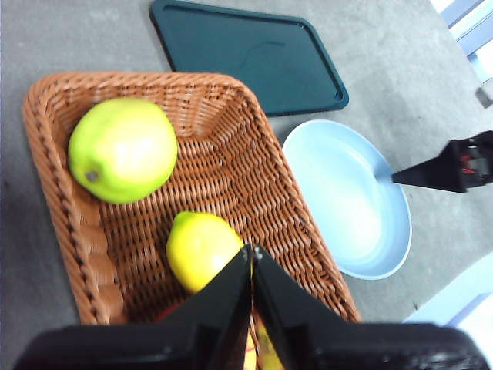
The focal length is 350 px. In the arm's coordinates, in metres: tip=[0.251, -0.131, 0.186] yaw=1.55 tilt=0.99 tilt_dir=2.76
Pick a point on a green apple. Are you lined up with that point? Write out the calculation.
Green apple: at (122, 144)
Where the gripper would land if lowered straight down: (143, 328)
Error right in the image ≈ -0.049 m
Error up in the image ≈ 0.098 m
Image right, in the arm's axes = (cos(yaw), sin(yaw)) = (cos(1.55), sin(1.55)) = (0.021, 1.000)
Image up, in the arm's axes = (-sin(yaw), cos(yaw)) = (-1.000, 0.021)
Move = error right × image right + error up × image up = -0.049 × (0.021, 1.000) + 0.098 × (-1.000, 0.021) = (-0.099, -0.047) m
New position = tip + move = (0.251, -0.131) + (-0.099, -0.047) = (0.152, -0.178) m
Distance to move = √((-0.099)² + (-0.047)²) = 0.110 m
Lined up (within 0.02 m)? 0.110 ≥ 0.02, so no
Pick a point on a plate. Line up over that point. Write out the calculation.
Plate: at (360, 210)
Where the gripper would land if lowered straight down: (143, 328)
Error right in the image ≈ 0.250 m
Error up in the image ≈ 0.158 m
Image right, in the arm's axes = (cos(yaw), sin(yaw)) = (cos(1.55), sin(1.55)) = (0.021, 1.000)
Image up, in the arm's axes = (-sin(yaw), cos(yaw)) = (-1.000, 0.021)
Move = error right × image right + error up × image up = 0.250 × (0.021, 1.000) + 0.158 × (-1.000, 0.021) = (-0.153, 0.253) m
New position = tip + move = (0.251, -0.131) + (-0.153, 0.253) = (0.098, 0.122) m
Distance to move = √((-0.153)² + 0.253²) = 0.296 m
Lined up already (within 0.02 m)? 0.296 ≥ 0.02, so no
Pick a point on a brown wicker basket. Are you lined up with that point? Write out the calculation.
Brown wicker basket: at (232, 173)
Where the gripper would land if lowered straight down: (143, 328)
Error right in the image ≈ 0.060 m
Error up in the image ≈ 0.146 m
Image right, in the arm's axes = (cos(yaw), sin(yaw)) = (cos(1.55), sin(1.55)) = (0.021, 1.000)
Image up, in the arm's axes = (-sin(yaw), cos(yaw)) = (-1.000, 0.021)
Move = error right × image right + error up × image up = 0.060 × (0.021, 1.000) + 0.146 × (-1.000, 0.021) = (-0.145, 0.063) m
New position = tip + move = (0.251, -0.131) + (-0.145, 0.063) = (0.106, -0.068) m
Distance to move = √((-0.145)² + 0.063²) = 0.158 m
Lined up (within 0.02 m)? 0.158 ≥ 0.02, so no
